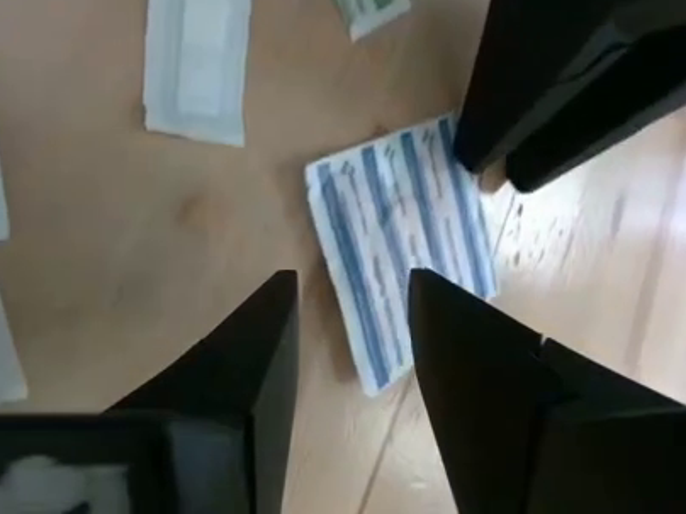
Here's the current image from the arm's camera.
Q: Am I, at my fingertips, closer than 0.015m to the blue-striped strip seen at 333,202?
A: no
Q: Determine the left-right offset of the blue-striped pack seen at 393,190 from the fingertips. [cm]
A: right by 1.0cm
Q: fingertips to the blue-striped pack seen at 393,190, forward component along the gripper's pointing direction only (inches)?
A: about 1.7in
